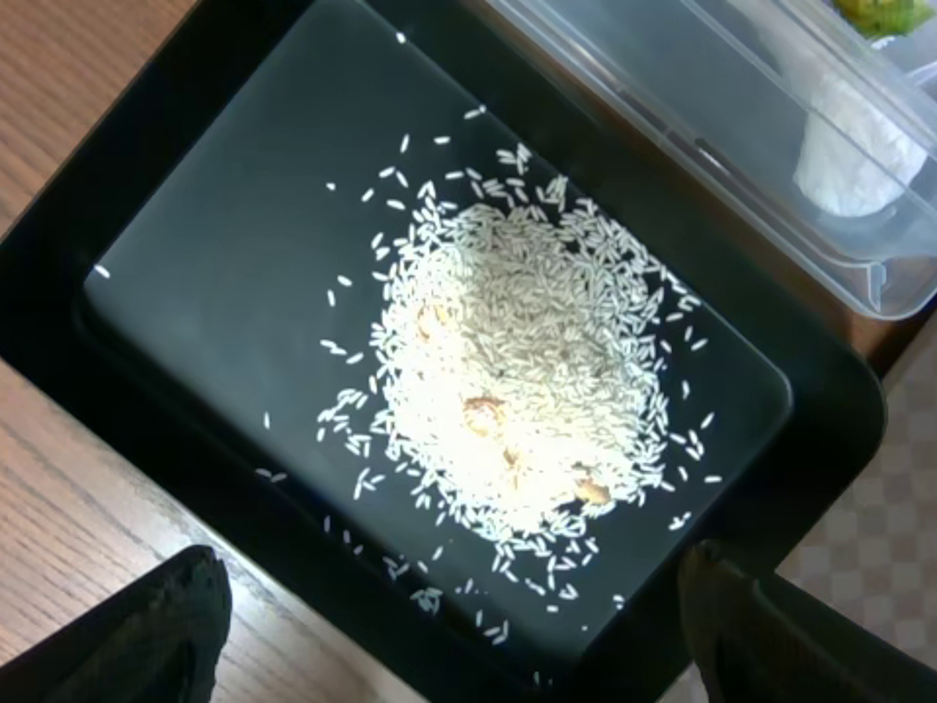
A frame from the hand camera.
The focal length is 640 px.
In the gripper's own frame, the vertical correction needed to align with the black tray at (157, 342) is 32 millimetres down.
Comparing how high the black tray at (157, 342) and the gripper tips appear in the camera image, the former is higher.
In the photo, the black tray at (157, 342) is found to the left of the gripper.
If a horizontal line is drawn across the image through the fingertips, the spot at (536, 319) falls above it.
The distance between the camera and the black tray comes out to 245 millimetres.
